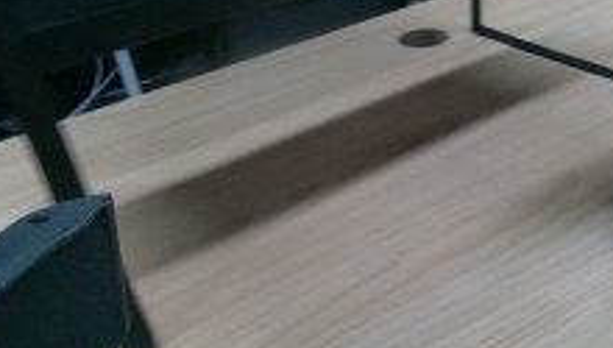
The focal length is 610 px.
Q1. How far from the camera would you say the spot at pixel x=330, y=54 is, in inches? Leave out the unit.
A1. 22.5

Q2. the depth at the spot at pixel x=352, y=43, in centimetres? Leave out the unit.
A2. 58.6

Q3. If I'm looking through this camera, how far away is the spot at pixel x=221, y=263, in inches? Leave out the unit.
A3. 13.3

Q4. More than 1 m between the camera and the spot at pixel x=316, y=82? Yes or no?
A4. no

